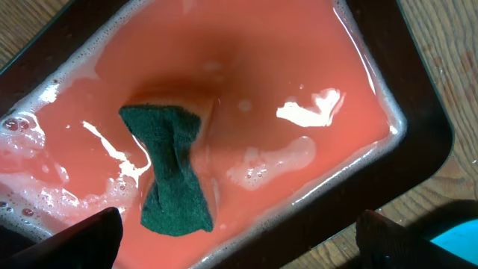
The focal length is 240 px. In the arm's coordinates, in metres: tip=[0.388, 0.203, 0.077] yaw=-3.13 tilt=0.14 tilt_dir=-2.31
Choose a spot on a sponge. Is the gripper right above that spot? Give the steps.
Sponge: at (165, 120)
Where the gripper would land: (228, 146)
Gap right in the picture ≈ -0.035 m
Gap up in the picture ≈ 0.026 m
Picture right, in the arm's axes = (cos(yaw), sin(yaw)) = (cos(-3.13), sin(-3.13)) = (-1.000, -0.012)
Picture up, in the arm's axes = (-sin(yaw), cos(yaw)) = (0.012, -1.000)
Move = gap right × picture right + gap up × picture up = -0.035 × (-1.000, -0.012) + 0.026 × (0.012, -1.000) = (0.035, -0.026) m
Target = tip + move = (0.388, 0.203) + (0.035, -0.026) = (0.423, 0.177) m
Length of the move = √(0.035² + (-0.026)²) = 0.044 m
Lined up (within 0.02 m)? 0.044 ≥ 0.02, so no
